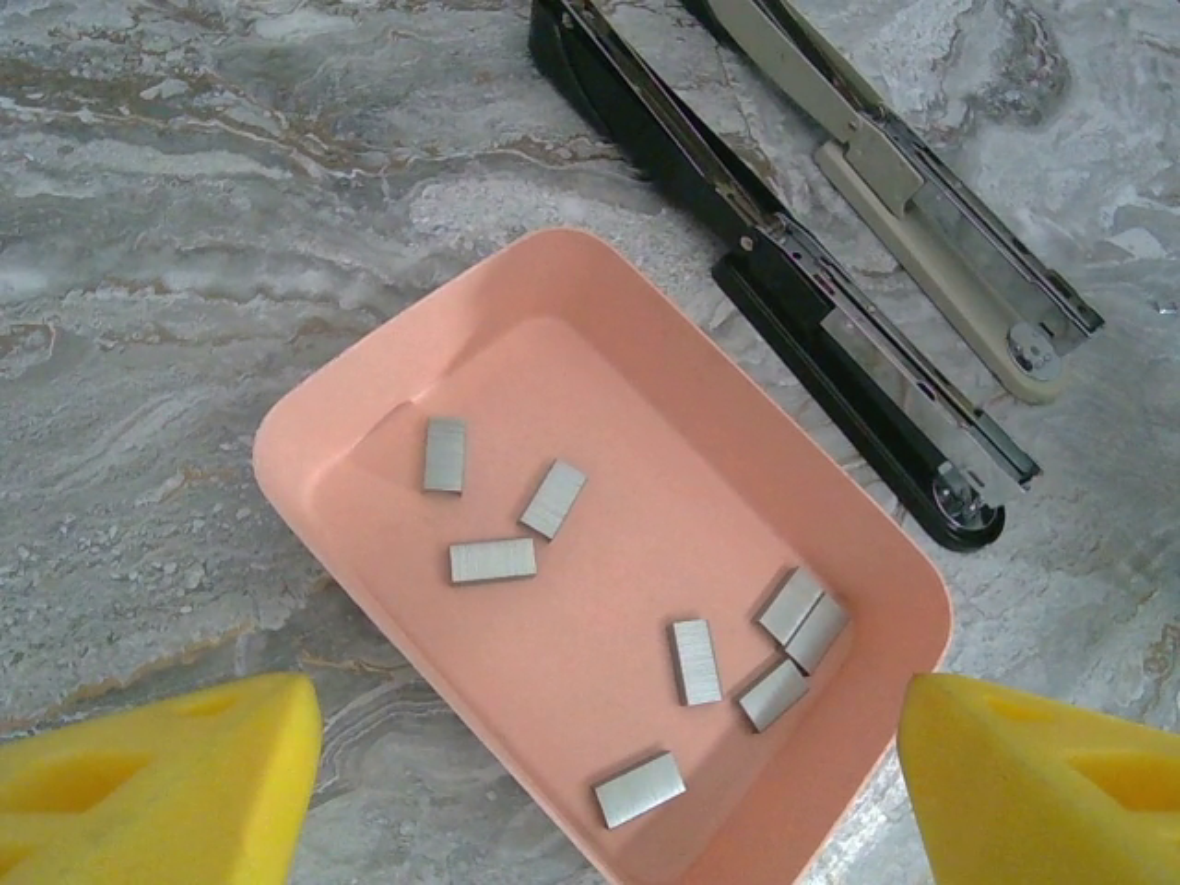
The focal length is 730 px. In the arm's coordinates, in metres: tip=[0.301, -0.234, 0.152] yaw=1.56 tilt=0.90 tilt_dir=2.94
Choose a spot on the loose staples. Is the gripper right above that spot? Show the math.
Loose staples: pixel (491, 557)
Going straight down, the gripper lands at: (505, 748)
Offset right in the picture ≈ -0.008 m
Offset up in the picture ≈ 0.055 m
Picture right, in the arm's axes = (cos(yaw), sin(yaw)) = (cos(1.56), sin(1.56)) = (0.011, 1.000)
Picture up, in the arm's axes = (-sin(yaw), cos(yaw)) = (-1.000, 0.011)
Move = offset right · picture right + offset up · picture up = -0.008 · (0.011, 1.000) + 0.055 · (-1.000, 0.011) = (-0.055, -0.007) m
Target = tip + move = (0.301, -0.234) + (-0.055, -0.007) = (0.246, -0.241) m
Distance to move = √((-0.055)² + (-0.007)²) = 0.055 m
Lined up (within 0.02 m)? 0.055 ≥ 0.02, so no
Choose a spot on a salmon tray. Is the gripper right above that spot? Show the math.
Salmon tray: pixel (349, 461)
Going straight down, the gripper lands at: (505, 748)
Offset right in the picture ≈ -0.055 m
Offset up in the picture ≈ 0.084 m
Picture right, in the arm's axes = (cos(yaw), sin(yaw)) = (cos(1.56), sin(1.56)) = (0.011, 1.000)
Picture up, in the arm's axes = (-sin(yaw), cos(yaw)) = (-1.000, 0.011)
Move = offset right · picture right + offset up · picture up = -0.055 · (0.011, 1.000) + 0.084 · (-1.000, 0.011) = (-0.085, -0.054) m
Target = tip + move = (0.301, -0.234) + (-0.085, -0.054) = (0.216, -0.288) m
Distance to move = √((-0.085)² + (-0.054)²) = 0.101 m
Lined up (within 0.02 m)? 0.101 ≥ 0.02, so no
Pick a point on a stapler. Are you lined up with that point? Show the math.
Stapler: pixel (814, 332)
Going straight down, the gripper lands at: (505, 748)
Offset right in the picture ≈ 0.111 m
Offset up in the picture ≈ 0.150 m
Picture right, in the arm's axes = (cos(yaw), sin(yaw)) = (cos(1.56), sin(1.56)) = (0.011, 1.000)
Picture up, in the arm's axes = (-sin(yaw), cos(yaw)) = (-1.000, 0.011)
Move = offset right · picture right + offset up · picture up = 0.111 · (0.011, 1.000) + 0.150 · (-1.000, 0.011) = (-0.149, 0.113) m
Target = tip + move = (0.301, -0.234) + (-0.149, 0.113) = (0.152, -0.121) m
Distance to move = √((-0.149)² + 0.113²) = 0.187 m
Lined up (within 0.02 m)? 0.187 ≥ 0.02, so no
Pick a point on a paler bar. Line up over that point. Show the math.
Paler bar: pixel (902, 177)
Going straight down, the gripper lands at: (505, 748)
Offset right in the picture ≈ 0.159 m
Offset up in the picture ≈ 0.230 m
Picture right, in the arm's axes = (cos(yaw), sin(yaw)) = (cos(1.56), sin(1.56)) = (0.011, 1.000)
Picture up, in the arm's axes = (-sin(yaw), cos(yaw)) = (-1.000, 0.011)
Move = offset right · picture right + offset up · picture up = 0.159 · (0.011, 1.000) + 0.230 · (-1.000, 0.011) = (-0.228, 0.162) m
Target = tip + move = (0.301, -0.234) + (-0.228, 0.162) = (0.073, -0.072) m
Distance to move = √((-0.228)² + 0.162²) = 0.280 m
Lined up before moving (within 0.02 m)? 0.280 ≥ 0.02, so no
